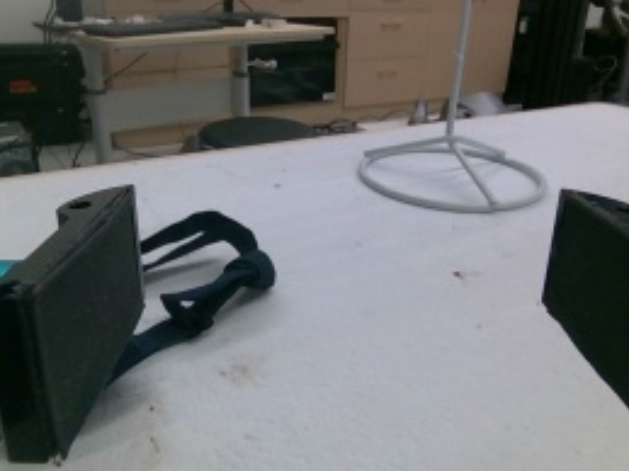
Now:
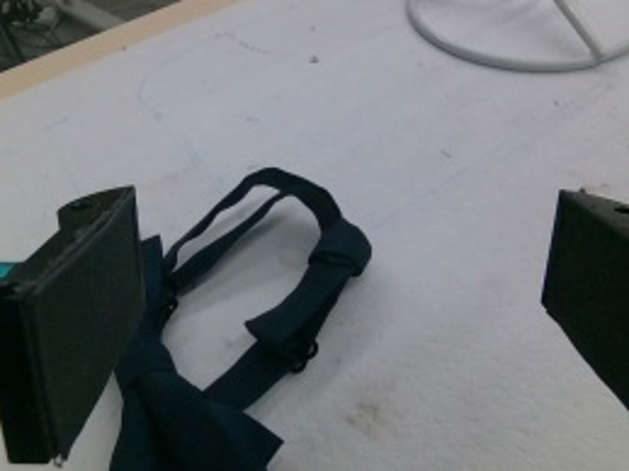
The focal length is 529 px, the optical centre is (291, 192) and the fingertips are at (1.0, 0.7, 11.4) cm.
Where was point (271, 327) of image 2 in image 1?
[180, 299]
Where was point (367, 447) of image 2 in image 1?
[230, 390]
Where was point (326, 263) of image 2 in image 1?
[235, 268]
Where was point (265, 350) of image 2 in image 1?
[171, 322]
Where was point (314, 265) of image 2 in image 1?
[226, 272]
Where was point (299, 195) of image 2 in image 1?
[229, 238]
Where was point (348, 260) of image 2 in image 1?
[253, 267]
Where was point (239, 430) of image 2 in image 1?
[132, 370]
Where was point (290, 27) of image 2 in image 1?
[266, 168]
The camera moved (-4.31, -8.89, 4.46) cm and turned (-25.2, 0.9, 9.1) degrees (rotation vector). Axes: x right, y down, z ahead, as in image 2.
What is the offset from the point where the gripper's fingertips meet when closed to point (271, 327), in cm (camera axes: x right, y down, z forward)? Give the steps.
In image 1: (180, 299)
Lens distortion: small
With the camera's turn undone = (180, 299) rotated by (25.2, -0.9, -9.1) degrees = (171, 81)
Disparity in y = 81 - 327 = -246 px
Pixels from centre = 81 - 192 = -111 px
Depth = (focal length * move down - pixels from centre * move ahead) / disparity = (529 * (-8.89) - (-111) * 4.46) / (-246) = (-4702.81 - (-495.06)) / (-246) = -4207.75 / (-246) = 17.1 cm
Right of the camera = (x - centre x) * depth / focal length = (271 - 291) * 17.1 / 529 = -0.6 cm
Down from the camera = (y - centre y) * depth / focal length = (327 - 192) * 17.1 / 529 = 4.4 cm
Offset = (right, down, depth) - fingertips = (-0.6, 4.4, 17.1) - (1.0, 0.7, 11.4) = (-1.6, 3.7, 5.7) cm
Between the fingers? no
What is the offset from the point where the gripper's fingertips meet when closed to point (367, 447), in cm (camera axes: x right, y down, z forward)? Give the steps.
In image 1: (230, 390)
Lens distortion: small
With the camera's turn undone = (230, 390) rotated by (25.2, -0.9, -9.1) degrees = (238, 157)
Disparity in y = 157 - 447 = -290 px
Pixels from centre = 157 - 192 = -35 px
Depth = (focal length * move down - pixels from centre * move ahead) / disparity = (529 * (-8.89) - (-35) * 4.46) / (-290) = (-4702.81 - (-156.1)) / (-290) = -4546.71 / (-290) = 15.7 cm
Right of the camera = (x - centre x) * depth / focal length = (367 - 291) * 15.7 / 529 = 2.3 cm
Down from the camera = (y - centre y) * depth / focal length = (447 - 192) * 15.7 / 529 = 7.6 cm
Offset = (right, down, depth) - fingertips = (2.3, 7.6, 15.7) - (1.0, 0.7, 11.4) = (1.3, 6.9, 4.3) cm
Between the fingers? no
